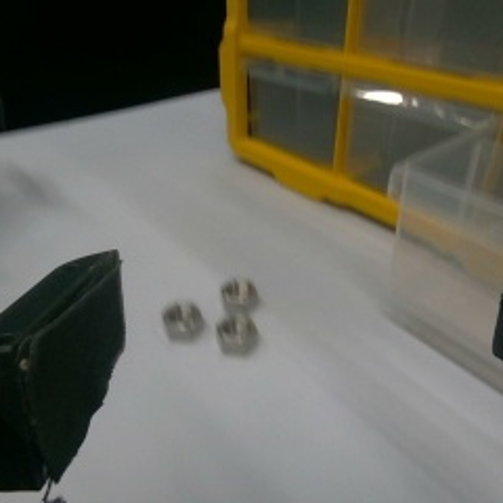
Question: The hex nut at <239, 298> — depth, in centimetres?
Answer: 28.0 cm

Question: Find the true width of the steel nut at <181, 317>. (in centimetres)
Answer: 2.1 cm

